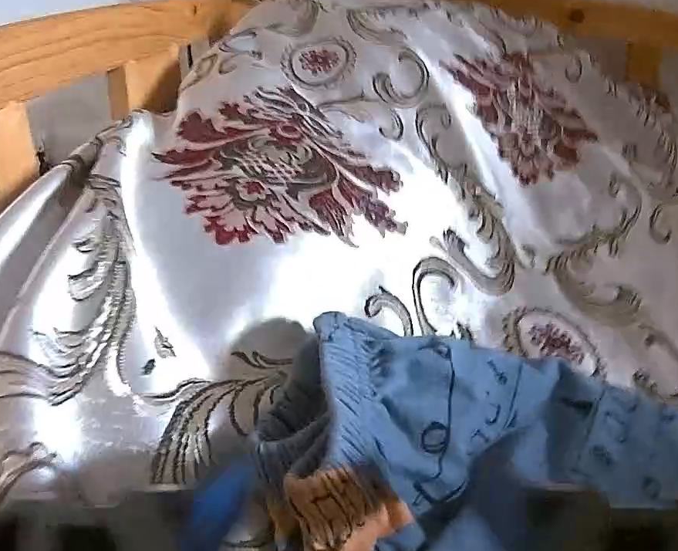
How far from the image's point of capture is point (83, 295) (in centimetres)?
19.3

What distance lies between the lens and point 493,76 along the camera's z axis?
20.34 inches

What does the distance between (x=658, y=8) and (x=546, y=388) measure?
742 millimetres

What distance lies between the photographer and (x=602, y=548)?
0.070 m

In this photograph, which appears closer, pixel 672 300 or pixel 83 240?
pixel 83 240

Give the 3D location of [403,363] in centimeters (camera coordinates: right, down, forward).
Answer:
(2.4, 3.3, 21.0)

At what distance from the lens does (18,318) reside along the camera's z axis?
168mm

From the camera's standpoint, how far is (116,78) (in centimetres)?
46.4

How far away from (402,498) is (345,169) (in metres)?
0.213

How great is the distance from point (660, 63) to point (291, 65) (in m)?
0.543

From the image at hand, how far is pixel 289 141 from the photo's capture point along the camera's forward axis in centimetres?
34.8

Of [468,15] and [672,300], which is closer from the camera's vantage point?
[672,300]

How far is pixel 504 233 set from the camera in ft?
1.343

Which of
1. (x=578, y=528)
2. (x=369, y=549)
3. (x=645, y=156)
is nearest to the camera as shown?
(x=578, y=528)

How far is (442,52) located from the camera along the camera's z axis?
509 millimetres

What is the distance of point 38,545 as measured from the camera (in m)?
0.070

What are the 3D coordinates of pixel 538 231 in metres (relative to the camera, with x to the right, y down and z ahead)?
(0.155, -0.036, 0.431)

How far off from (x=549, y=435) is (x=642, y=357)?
13.5 cm

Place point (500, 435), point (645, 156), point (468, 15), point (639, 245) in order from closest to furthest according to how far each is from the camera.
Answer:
point (500, 435)
point (639, 245)
point (645, 156)
point (468, 15)

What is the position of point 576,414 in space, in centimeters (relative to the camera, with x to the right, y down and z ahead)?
(10.5, 6.0, 23.2)

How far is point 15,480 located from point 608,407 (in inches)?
9.37

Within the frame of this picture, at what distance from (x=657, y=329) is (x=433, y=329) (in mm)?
168

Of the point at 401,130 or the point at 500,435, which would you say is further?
the point at 401,130
